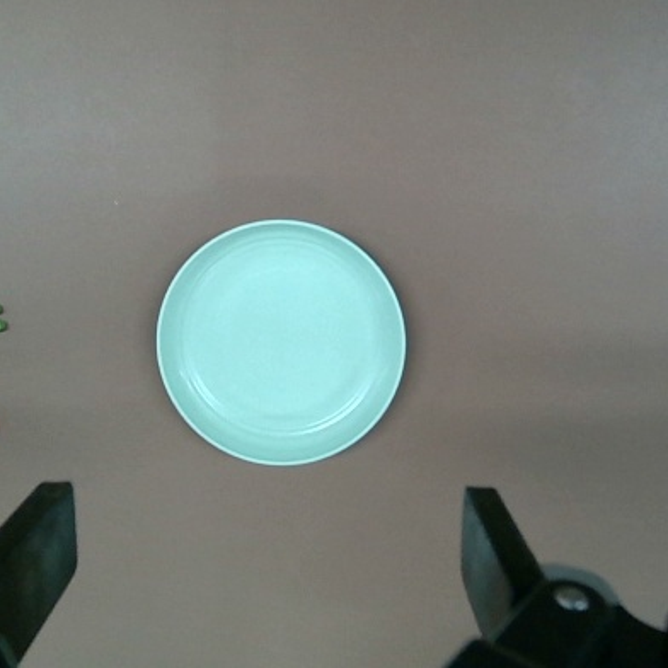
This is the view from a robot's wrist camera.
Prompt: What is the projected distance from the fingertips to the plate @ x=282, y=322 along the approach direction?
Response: 14.8 inches

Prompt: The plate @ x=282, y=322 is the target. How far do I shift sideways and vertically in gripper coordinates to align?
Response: 0.6 inches to the left and 1.3 inches down

